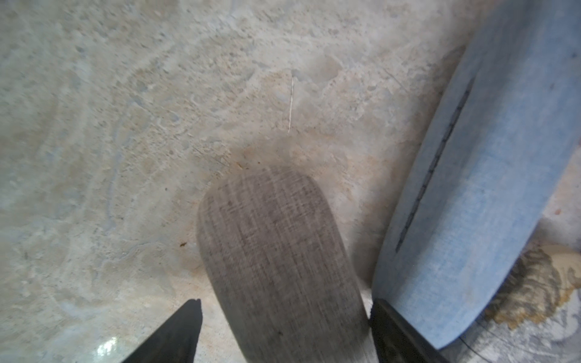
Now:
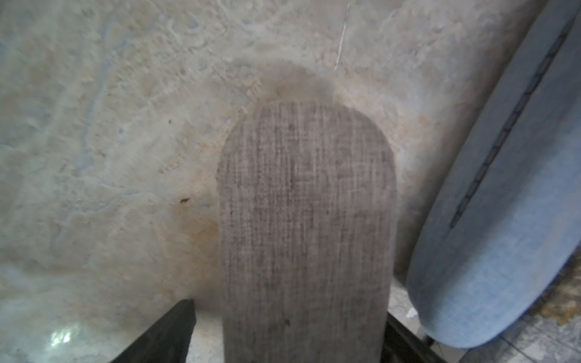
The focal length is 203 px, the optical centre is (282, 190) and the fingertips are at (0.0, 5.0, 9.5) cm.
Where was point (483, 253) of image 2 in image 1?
[415, 276]
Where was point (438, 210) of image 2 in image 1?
[389, 236]
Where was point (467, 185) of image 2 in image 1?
[406, 217]
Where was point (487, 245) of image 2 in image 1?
[417, 269]
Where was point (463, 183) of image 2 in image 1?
[404, 214]
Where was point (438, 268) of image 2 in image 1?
[387, 287]
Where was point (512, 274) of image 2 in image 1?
[442, 292]
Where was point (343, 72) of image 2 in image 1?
[295, 133]
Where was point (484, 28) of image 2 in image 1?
[414, 78]
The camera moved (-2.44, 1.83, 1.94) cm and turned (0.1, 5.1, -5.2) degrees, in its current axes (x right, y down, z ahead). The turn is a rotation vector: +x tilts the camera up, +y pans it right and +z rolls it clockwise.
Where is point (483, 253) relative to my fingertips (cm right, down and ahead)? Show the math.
In image 1: (415, 276)
Lens distortion: small
With the camera's turn undone = (415, 276) rotated by (-0.1, -5.1, 5.2) degrees = (383, 282)
Shift in x = 383 − 483 = -100 px
Pixels from centre = 383 − 282 = 101 px
Depth = (focal length × move right − pixels from centre × move ahead) / shift = (203 × (-2.44) − 101 × 1.94) / (-100) = (-495.32 − 195.94) / (-100) = -691.26 / (-100) = 6.9 cm
Right of the camera ≈ 6.9 cm
Down from the camera ≈ 2.0 cm
From the fingertips = (right, down, depth) − fingertips = (6.9, 2.0, 6.9) − (0.0, 5.0, 9.5) = (6.9, -3.0, -2.6) cm
Between the fingers? no
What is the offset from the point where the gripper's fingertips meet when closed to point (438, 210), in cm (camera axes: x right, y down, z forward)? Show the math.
In image 1: (389, 236)
Lens distortion: small
With the camera's turn undone = (389, 236) rotated by (-0.1, -5.1, 5.2) degrees = (363, 243)
Shift in x = 363 − 438 = -75 px
Pixels from centre = 363 − 282 = 81 px
Depth = (focal length × move right − pixels from centre × move ahead) / shift = (203 × (-2.44) − 81 × 1.94) / (-75) = (-495.32 − 157.14) / (-75) = -652.46 / (-75) = 8.7 cm
Right of the camera = (x − centre x) × depth / focal length = (438 − 282) × 8.7 / 203 = 6.7 cm
Down from the camera = (y − centre y) × depth / focal length = (210 − 190) × 8.7 / 203 = 0.9 cm
From the fingertips = (right, down, depth) − fingertips = (6.7, 0.9, 8.7) − (0.0, 5.0, 9.5) = (6.7, -4.1, -0.8) cm
Between the fingers? no
